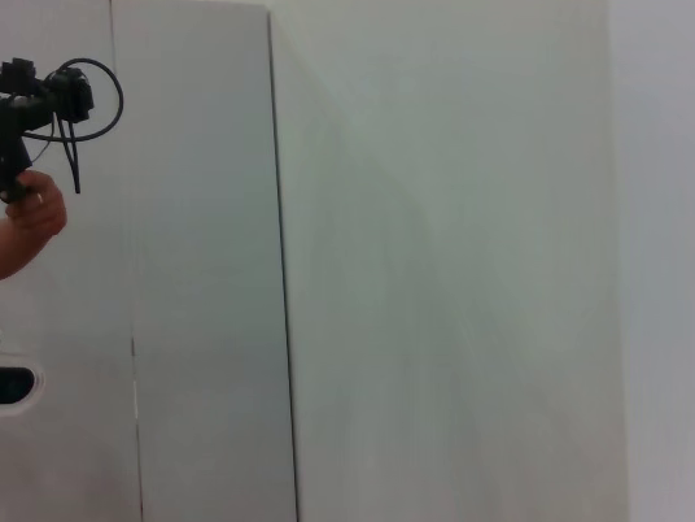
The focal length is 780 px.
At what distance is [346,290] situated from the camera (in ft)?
4.534

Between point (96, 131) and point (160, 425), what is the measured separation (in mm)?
557

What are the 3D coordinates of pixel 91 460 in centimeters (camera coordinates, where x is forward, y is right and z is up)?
(144.4, -46.3, -36.2)

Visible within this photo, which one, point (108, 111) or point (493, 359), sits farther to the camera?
point (108, 111)

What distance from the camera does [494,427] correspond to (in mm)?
1006

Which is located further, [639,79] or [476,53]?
[476,53]

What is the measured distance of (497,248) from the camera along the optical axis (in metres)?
1.003

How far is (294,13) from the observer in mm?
1539

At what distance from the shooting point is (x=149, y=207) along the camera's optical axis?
151.6cm

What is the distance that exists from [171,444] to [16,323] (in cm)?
35.5

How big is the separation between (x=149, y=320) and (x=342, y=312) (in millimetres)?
381

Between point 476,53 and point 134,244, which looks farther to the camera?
point 134,244

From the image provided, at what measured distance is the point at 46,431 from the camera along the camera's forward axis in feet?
4.650

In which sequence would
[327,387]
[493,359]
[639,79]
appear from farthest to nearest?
[327,387] > [493,359] > [639,79]

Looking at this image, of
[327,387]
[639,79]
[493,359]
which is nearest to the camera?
[639,79]

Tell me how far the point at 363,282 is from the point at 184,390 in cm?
44.5

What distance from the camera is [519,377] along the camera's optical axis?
3.156 ft

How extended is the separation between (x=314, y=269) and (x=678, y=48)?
0.978m

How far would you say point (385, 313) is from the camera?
1.259 meters

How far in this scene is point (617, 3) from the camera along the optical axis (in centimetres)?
63.7

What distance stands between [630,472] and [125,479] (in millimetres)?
1065

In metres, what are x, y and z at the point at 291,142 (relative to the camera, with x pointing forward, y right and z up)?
(1.569, -0.111, 0.235)

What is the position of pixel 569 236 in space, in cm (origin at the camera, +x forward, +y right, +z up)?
(88.4, 25.2, 2.7)
